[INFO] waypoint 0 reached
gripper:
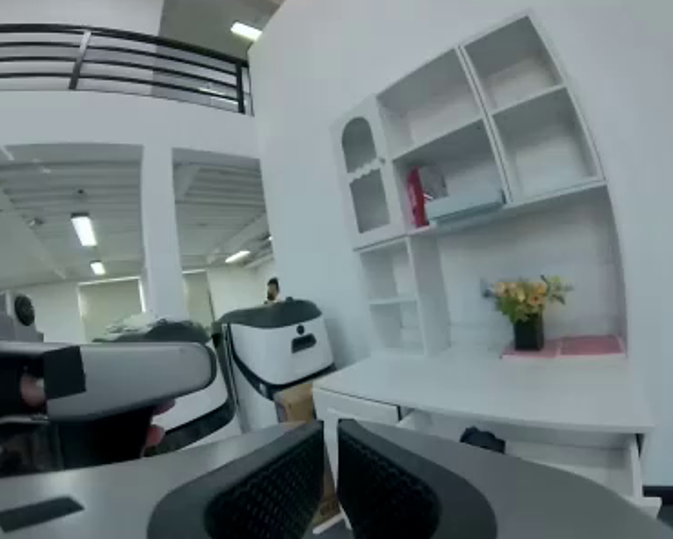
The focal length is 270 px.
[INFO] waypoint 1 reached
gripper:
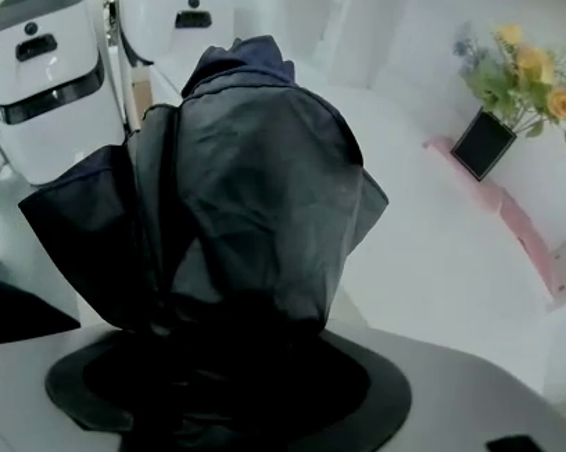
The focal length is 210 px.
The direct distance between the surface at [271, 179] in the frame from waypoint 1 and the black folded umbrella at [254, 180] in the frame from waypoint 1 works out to 0.6 cm.
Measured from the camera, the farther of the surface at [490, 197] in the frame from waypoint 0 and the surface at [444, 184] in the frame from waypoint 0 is the surface at [444, 184] in the frame from waypoint 0.
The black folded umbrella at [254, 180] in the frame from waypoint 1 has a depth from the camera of 7.0 cm.
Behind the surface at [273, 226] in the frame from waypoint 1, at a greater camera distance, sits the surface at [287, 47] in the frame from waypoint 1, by 50.0 cm.
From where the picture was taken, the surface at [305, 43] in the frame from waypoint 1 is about 59.1 cm away.
